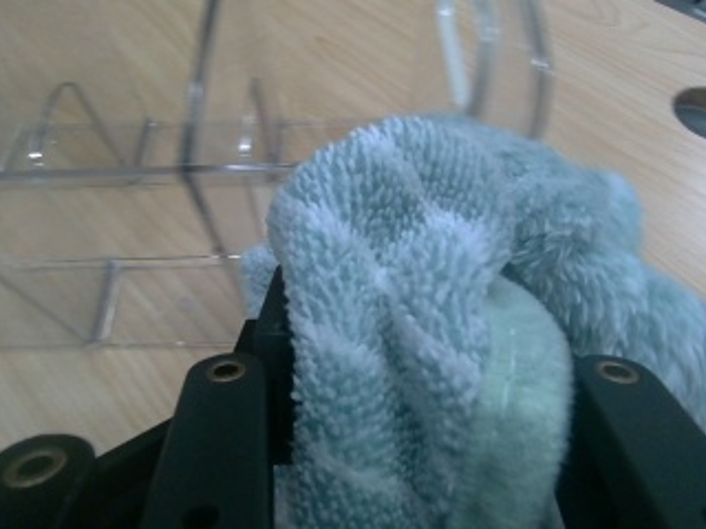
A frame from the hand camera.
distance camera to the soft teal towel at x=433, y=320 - 0.071 m
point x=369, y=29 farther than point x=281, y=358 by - 0.263 m
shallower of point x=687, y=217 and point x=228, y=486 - point x=228, y=486
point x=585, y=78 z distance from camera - 0.315 m
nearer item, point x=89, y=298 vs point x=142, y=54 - point x=89, y=298
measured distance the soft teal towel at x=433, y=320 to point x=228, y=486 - 0.036 m
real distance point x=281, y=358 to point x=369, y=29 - 0.321 m
